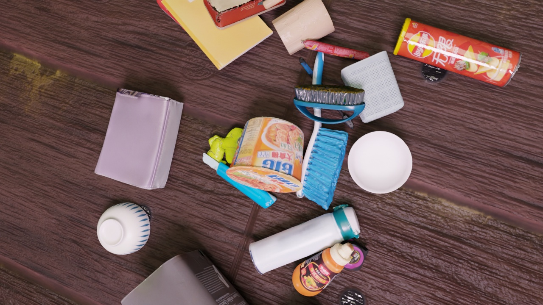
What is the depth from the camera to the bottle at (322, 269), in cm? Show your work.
Edge pixels: (294, 287), (353, 248)
Physical size across the view ≈ 13.8 cm
Size in pixels = √((353 - 294)² + (287 - 248)²) = 71 px
Focal length ≈ 390 px
Distance from the camera = focal length · physical size / size in pixels = 390 · 13.8 / 71 = 75.8 cm
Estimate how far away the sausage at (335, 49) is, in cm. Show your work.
Edge pixels: (302, 42), (368, 56)
Physical size across the view ≈ 13.9 cm
Size in pixels = √((368 - 302)² + (56 - 42)²) = 67 px
Distance from the camera = focal length · physical size / size in pixels = 390 · 13.9 / 67 = 80.9 cm
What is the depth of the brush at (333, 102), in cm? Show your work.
Edge pixels: (293, 101), (365, 106)
Physical size across the view ≈ 13.6 cm
Size in pixels = √((365 - 293)² + (106 - 101)²) = 72 px
Distance from the camera = focal length · physical size / size in pixels = 390 · 13.6 / 72 = 73.7 cm
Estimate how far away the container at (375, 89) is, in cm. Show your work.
Edge pixels: (362, 59), (384, 116)
Physical size across the view ≈ 12.0 cm
Size in pixels = √((384 - 362)² + (116 - 59)²) = 61 px
Distance from the camera = focal length · physical size / size in pixels = 390 · 12.0 / 61 = 76.7 cm
